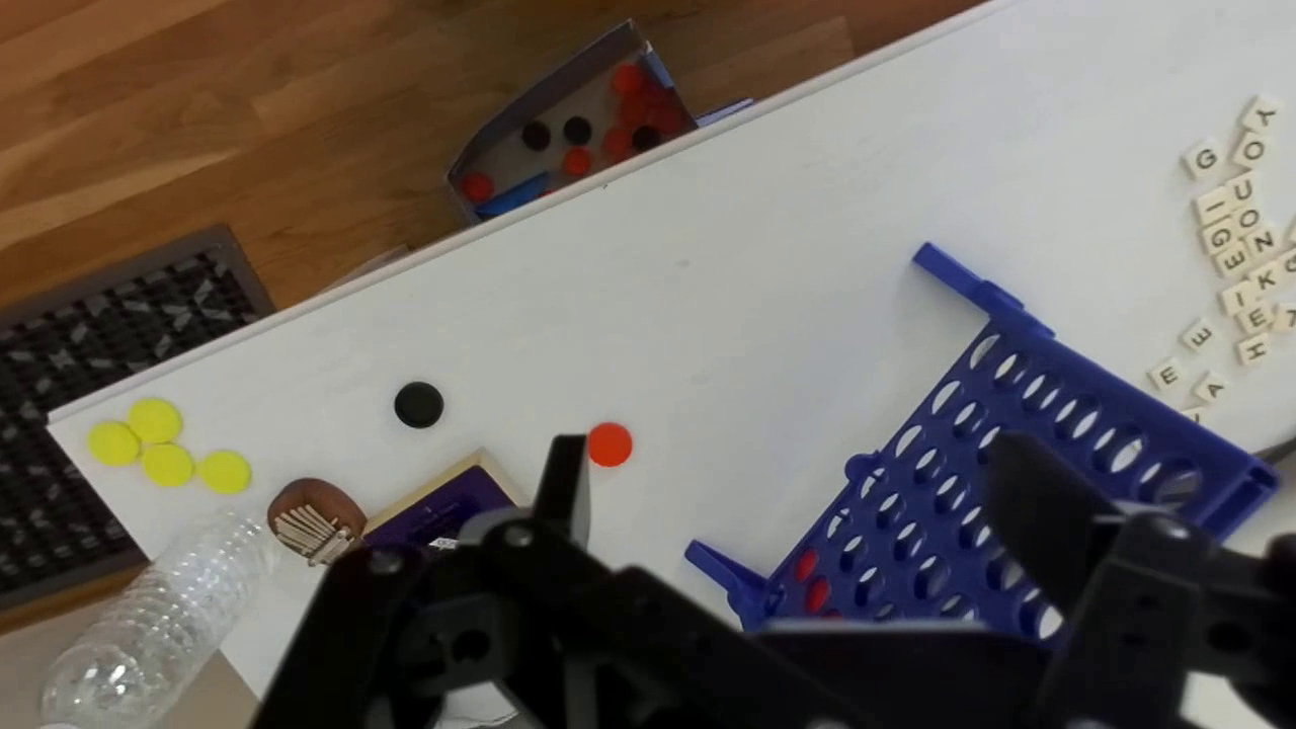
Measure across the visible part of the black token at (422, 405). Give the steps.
Actual size ≈ 3.3 cm
Opposite edges: (394, 405), (443, 405)
Size in the image = 443 − 394 = 49 px
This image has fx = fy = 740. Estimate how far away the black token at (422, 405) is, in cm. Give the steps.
Depth = focal length × actual size / size in the image = 740 × 3.3 / 49 = 49.8 cm
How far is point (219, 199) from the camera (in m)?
1.082
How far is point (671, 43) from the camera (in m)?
1.009
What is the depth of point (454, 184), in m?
0.836
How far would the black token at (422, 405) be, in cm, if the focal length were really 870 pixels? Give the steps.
Depth = focal length × actual size / size in the image = 870 × 3.3 / 49 = 58.6 cm
